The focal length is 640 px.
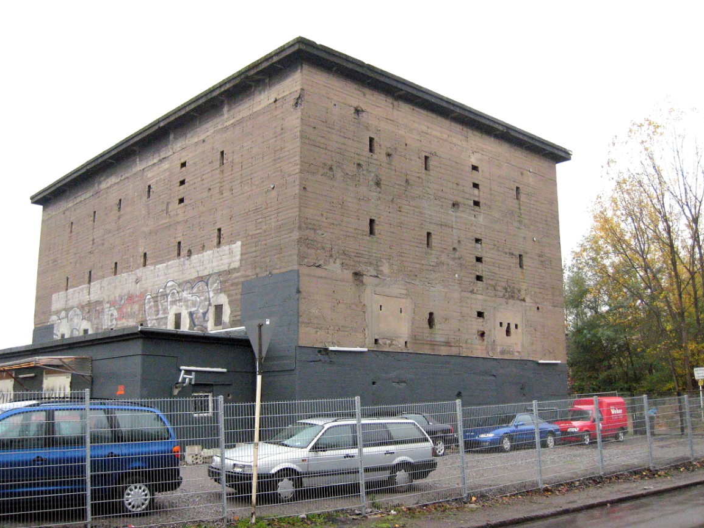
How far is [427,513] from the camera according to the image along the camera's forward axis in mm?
11156

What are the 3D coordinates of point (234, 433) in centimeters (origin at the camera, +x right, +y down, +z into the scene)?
(-191, 275, 1033)

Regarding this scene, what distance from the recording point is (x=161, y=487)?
380 inches

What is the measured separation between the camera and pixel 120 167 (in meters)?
35.1

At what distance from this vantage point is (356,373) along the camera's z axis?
82.7 ft

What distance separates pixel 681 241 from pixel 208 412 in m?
30.7

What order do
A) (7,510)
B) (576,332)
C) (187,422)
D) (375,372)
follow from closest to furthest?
(7,510)
(187,422)
(375,372)
(576,332)

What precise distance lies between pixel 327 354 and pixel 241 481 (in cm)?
1417

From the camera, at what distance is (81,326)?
35.6 m

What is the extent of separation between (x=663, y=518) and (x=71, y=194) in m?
37.0

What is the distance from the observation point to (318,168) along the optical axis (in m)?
25.4

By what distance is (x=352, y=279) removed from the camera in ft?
84.4

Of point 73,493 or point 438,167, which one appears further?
point 438,167

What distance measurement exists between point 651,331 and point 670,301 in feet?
21.9

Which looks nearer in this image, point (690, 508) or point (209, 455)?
point (209, 455)

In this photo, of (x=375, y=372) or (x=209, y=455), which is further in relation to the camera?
(x=375, y=372)

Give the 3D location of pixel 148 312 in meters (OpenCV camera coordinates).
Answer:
(-9.82, 2.33, 30.87)

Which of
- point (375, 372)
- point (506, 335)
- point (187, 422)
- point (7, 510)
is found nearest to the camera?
point (7, 510)

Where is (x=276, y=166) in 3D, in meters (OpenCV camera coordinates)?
(-3.05, -3.91, 25.74)

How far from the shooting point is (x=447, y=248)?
29.8 metres

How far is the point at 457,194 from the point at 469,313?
5.77 metres

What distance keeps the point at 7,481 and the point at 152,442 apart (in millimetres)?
1999

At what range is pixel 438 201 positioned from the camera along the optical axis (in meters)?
29.9
